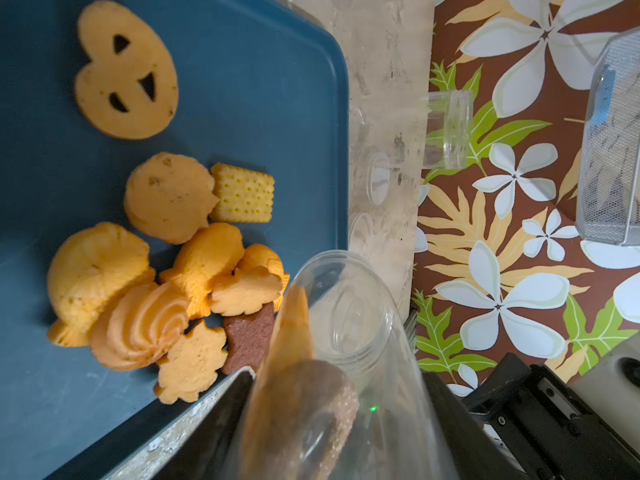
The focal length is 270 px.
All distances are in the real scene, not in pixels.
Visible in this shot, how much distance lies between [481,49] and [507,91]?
3.70 inches

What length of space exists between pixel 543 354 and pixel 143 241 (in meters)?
0.76

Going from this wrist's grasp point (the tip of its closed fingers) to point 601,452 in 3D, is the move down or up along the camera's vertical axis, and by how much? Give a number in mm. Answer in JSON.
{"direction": "down", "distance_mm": 87}

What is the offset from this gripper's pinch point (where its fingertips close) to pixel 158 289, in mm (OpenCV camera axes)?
(-80, -28, 33)

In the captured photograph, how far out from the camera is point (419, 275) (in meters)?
0.69

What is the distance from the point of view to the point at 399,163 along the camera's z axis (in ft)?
1.44

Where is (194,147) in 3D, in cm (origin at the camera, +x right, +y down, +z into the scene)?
(-6.9, -4.9, 15.4)

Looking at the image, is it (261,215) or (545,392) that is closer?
(261,215)

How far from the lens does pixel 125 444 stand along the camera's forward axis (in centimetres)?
14.4

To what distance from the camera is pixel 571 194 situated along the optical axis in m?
0.47

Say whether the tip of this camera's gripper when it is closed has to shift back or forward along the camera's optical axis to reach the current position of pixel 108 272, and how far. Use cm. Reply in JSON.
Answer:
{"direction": "forward", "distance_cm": 2.0}

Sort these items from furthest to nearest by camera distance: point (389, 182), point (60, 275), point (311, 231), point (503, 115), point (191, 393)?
point (503, 115), point (389, 182), point (311, 231), point (191, 393), point (60, 275)

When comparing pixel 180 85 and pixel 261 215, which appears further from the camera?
pixel 261 215

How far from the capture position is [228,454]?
6.3 centimetres

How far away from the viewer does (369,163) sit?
1.132 ft

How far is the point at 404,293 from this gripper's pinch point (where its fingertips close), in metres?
0.54

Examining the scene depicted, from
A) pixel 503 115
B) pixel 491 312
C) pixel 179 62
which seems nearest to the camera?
pixel 179 62

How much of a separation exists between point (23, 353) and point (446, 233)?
0.67 meters

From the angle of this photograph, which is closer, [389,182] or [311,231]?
[311,231]

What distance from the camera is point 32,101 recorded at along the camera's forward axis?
104mm

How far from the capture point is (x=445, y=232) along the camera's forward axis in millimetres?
629

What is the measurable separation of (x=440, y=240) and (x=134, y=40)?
25.52 inches

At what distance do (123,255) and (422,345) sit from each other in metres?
0.77

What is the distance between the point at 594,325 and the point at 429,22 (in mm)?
627

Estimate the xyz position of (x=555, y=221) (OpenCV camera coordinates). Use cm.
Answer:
(46.5, -3.5, 49.7)

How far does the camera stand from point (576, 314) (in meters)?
0.51

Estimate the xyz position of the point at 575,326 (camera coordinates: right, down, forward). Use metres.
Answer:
(0.523, 0.166, 0.514)
